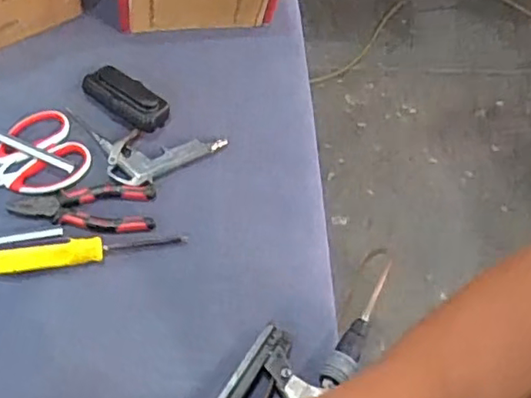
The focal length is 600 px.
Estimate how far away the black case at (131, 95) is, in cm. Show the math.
Opposite edges: (87, 73), (161, 127)
Real span ≈ 11.1 cm
Span in the image = √((161 - 87)² + (127 - 73)²) = 92 px
Distance from the camera = focal length · real span / span in the image = 600 · 11.1 / 92 = 72.4 cm
